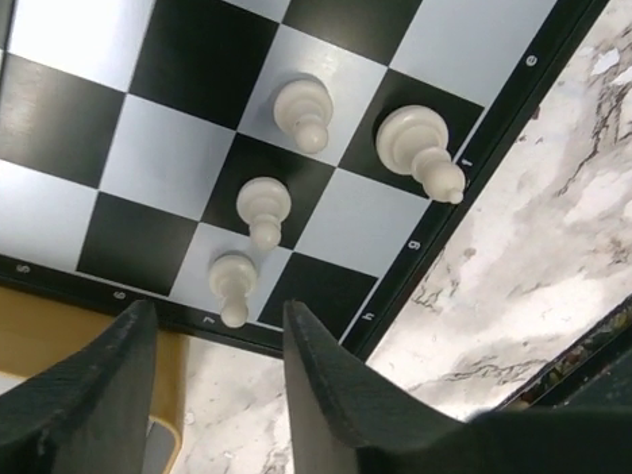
From the viewpoint of this photo, the spot at x=547, y=257 is 9 inches away.
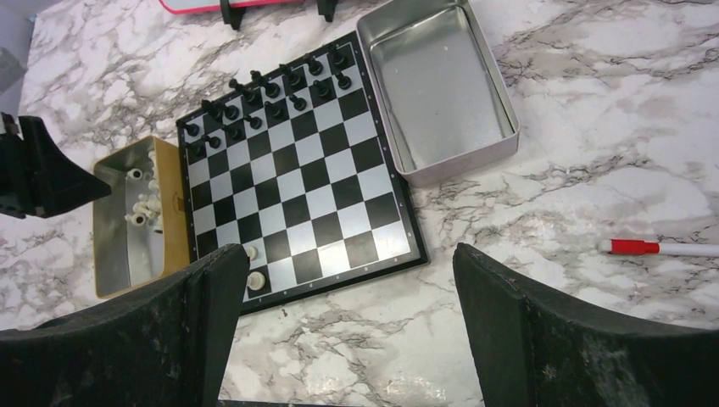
From the viewpoint of this photo, the spot at x=448, y=203 is 14 inches away.
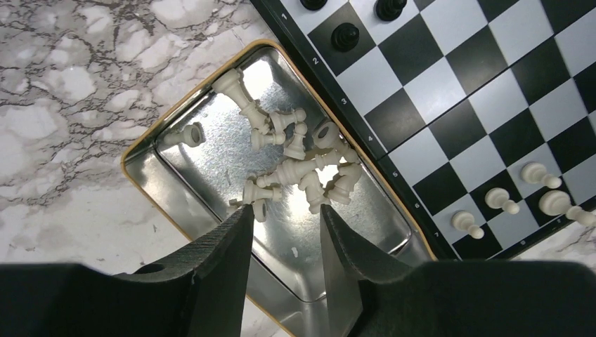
From the viewpoint of this photo, the spot at x=119, y=16 is 8 inches away.
